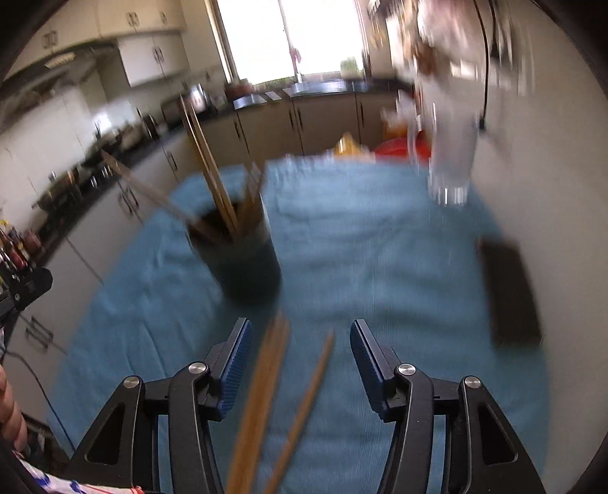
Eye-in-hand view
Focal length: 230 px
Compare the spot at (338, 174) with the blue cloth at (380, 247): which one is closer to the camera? blue cloth at (380, 247)
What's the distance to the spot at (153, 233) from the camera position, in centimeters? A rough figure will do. 42
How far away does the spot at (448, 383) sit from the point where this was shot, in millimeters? 67
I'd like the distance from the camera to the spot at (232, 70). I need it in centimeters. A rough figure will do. 144
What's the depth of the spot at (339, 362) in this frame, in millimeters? 200
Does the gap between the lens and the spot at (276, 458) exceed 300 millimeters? No
